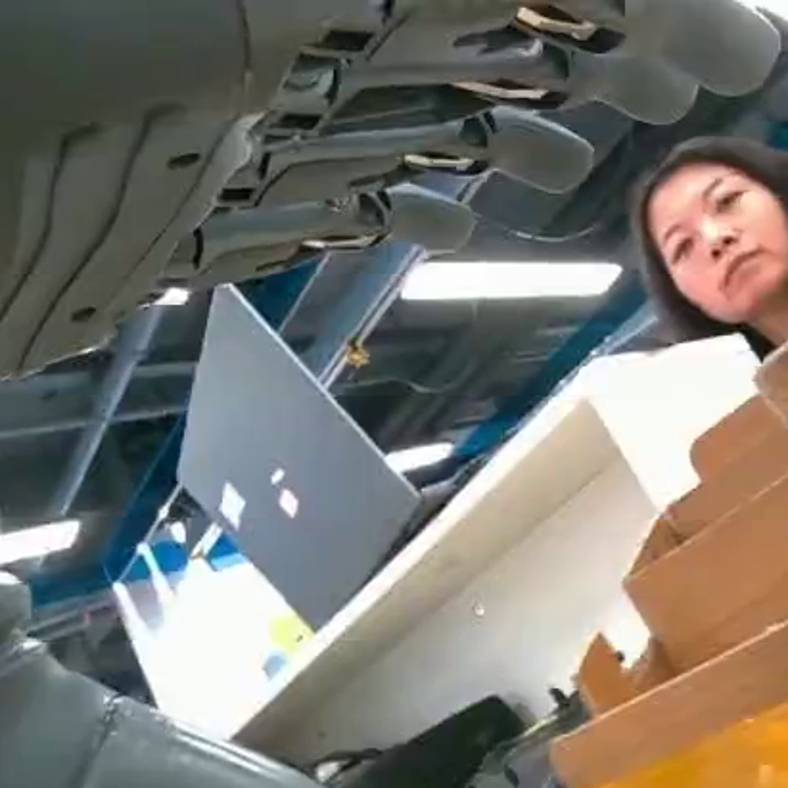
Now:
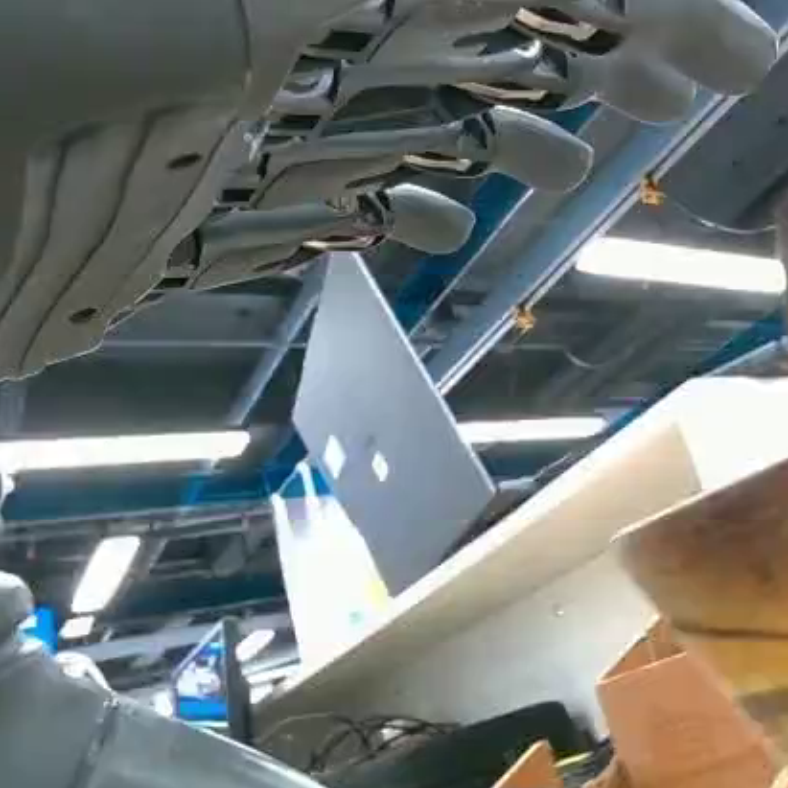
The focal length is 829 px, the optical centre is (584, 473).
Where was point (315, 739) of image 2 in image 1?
out of view
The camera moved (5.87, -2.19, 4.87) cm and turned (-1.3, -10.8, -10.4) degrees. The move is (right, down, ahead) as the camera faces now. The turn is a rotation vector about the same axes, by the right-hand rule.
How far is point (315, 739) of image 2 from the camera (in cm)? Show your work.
Same point in image 1: out of view, so can't triangulate
Depth ≈ 95.1 cm
